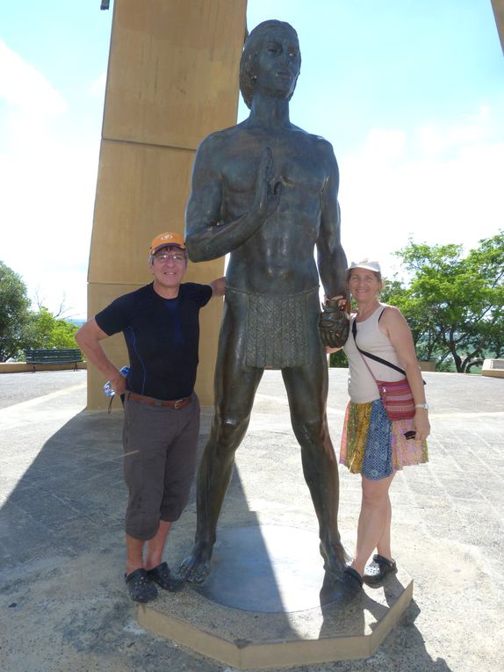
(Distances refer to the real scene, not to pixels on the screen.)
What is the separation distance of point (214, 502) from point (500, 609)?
1.51 meters

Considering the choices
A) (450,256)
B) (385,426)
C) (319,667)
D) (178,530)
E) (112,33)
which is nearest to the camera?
(319,667)

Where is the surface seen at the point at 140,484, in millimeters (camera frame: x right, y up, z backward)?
(-521, -696, -2447)

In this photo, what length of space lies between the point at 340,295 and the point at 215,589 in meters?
1.54

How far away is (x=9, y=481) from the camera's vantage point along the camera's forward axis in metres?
4.56

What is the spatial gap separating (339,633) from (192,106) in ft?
24.9

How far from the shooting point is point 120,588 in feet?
8.98

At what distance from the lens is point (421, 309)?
27203 millimetres

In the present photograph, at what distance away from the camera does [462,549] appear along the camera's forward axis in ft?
10.7

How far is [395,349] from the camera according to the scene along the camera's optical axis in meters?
2.46

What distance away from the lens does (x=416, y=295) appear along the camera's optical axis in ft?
91.7

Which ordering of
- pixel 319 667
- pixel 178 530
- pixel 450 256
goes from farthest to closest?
pixel 450 256 > pixel 178 530 > pixel 319 667

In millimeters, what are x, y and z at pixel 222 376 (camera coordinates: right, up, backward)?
(-145, -199, -2568)

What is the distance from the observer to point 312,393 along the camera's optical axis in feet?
8.38

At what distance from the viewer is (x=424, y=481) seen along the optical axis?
466 centimetres

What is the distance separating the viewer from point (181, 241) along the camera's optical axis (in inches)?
100

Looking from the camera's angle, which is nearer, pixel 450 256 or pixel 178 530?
pixel 178 530

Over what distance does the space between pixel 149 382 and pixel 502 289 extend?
86.4 ft

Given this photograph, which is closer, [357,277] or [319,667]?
[319,667]

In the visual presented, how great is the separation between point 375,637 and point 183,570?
0.94 m

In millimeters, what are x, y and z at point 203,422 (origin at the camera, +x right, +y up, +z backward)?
(-677, -1207, -7242)

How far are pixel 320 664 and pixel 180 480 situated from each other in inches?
39.6

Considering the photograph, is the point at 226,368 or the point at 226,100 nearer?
the point at 226,368
